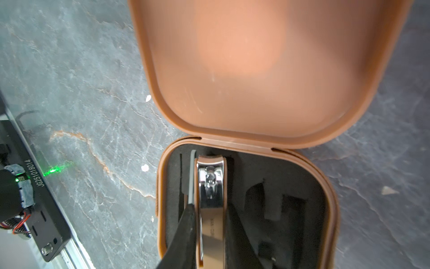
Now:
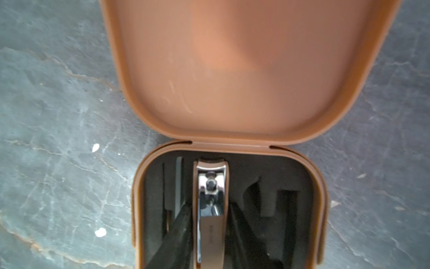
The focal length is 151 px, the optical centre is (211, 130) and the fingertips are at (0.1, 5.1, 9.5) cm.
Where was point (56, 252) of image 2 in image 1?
[117, 176]
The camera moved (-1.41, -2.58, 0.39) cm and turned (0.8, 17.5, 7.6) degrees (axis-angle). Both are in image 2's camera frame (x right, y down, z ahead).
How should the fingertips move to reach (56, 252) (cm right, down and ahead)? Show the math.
In image 1: (117, 176)
Lens distortion: small
Without the rotation = (117, 176) rotated by (-0.8, -17.5, -7.6) degrees = (45, 212)
Shift in y = 212 - 252 = -40 px
Pixels from centre = 212 - 130 = 82 px
Depth = (focal length * move down - pixels from centre * move ahead) / shift = (151 * (-2.58) - 82 * 0.39) / (-40) = (-389.58 - 31.98) / (-40) = -421.56 / (-40) = 10.5 cm
Right of the camera ~ -10.8 cm
Down from the camera ~ 7.9 cm
From the fingertips = (right, down, depth) - fingertips = (-10.8, 7.9, 10.5) - (0.1, 5.1, 9.5) = (-10.9, 2.8, 1.0) cm
Between the fingers? no
